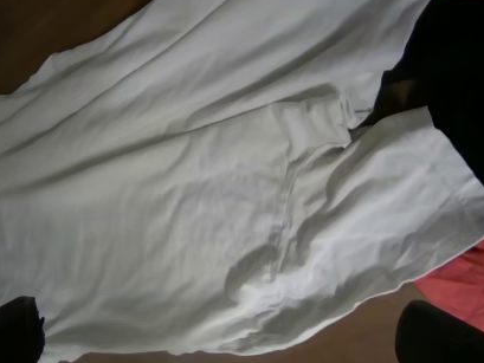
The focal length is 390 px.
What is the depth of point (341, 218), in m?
0.36
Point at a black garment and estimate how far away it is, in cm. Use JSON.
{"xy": [481, 53], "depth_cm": 29.1}
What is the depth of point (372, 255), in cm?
35.8
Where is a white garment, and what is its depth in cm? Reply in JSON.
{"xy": [155, 193], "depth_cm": 39.8}
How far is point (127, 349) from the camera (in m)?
0.43
